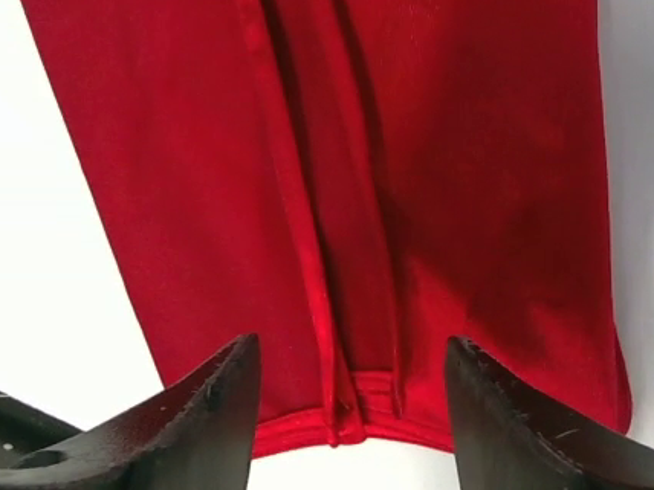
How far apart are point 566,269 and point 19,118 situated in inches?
7.75

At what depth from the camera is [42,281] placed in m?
0.262

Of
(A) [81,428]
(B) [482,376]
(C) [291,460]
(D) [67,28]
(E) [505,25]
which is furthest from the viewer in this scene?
(A) [81,428]

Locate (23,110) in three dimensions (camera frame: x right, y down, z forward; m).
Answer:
(-0.109, -0.048, 0.223)

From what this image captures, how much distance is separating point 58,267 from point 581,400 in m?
0.206

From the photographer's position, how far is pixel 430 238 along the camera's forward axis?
156mm

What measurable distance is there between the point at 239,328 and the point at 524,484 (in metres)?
0.139

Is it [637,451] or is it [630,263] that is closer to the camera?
[637,451]

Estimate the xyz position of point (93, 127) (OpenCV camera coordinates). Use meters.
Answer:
(-0.073, -0.037, 0.193)

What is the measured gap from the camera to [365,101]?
0.151 meters

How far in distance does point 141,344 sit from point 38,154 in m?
0.082

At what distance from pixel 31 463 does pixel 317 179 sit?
109mm

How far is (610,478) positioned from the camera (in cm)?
5.6

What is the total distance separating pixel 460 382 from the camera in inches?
4.72

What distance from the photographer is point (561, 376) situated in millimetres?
151

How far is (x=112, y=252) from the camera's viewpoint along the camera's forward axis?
23.1cm

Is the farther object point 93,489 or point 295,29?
point 295,29

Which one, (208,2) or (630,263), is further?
(208,2)

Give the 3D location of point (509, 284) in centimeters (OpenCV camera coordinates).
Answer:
(4.7, 1.0, 15.0)

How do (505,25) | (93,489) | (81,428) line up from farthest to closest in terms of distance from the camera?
1. (81,428)
2. (505,25)
3. (93,489)

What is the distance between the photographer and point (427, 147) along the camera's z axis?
14.7 centimetres

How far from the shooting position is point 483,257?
0.151m

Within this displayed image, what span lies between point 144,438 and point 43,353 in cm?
23.1
